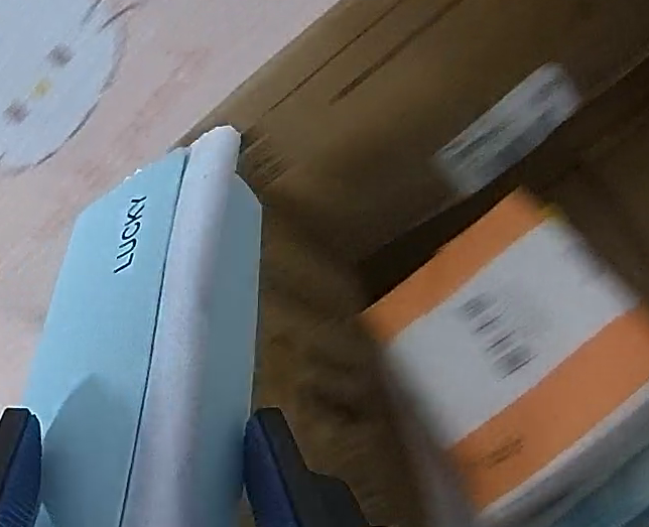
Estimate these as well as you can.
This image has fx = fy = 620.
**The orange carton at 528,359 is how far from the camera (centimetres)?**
Depth: 21.7 centimetres.

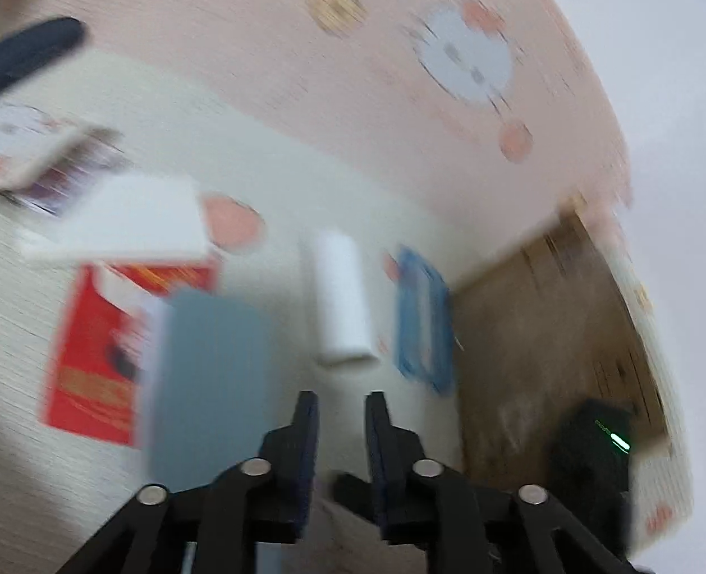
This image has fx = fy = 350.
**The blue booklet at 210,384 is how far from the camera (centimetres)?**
Depth: 18.5 centimetres.

